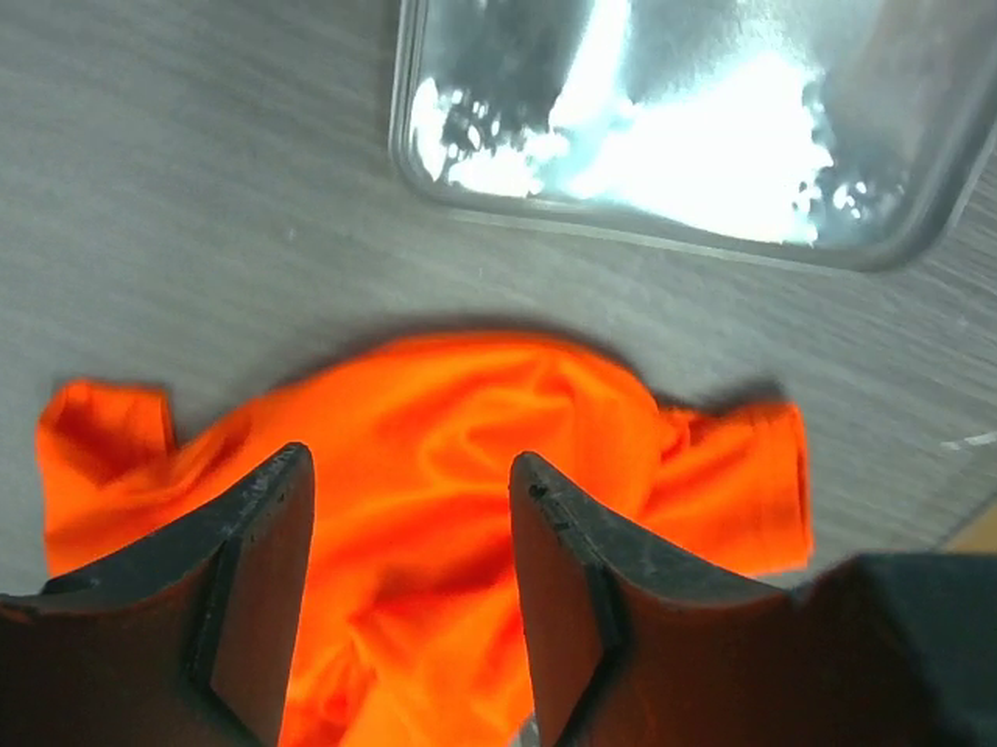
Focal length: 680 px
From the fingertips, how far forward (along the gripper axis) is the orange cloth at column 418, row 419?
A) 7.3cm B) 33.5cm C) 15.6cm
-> A
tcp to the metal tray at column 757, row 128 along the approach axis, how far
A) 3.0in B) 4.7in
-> B
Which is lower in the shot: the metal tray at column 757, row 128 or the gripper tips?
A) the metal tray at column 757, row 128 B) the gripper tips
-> B
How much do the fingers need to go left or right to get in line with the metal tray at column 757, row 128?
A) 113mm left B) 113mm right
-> B
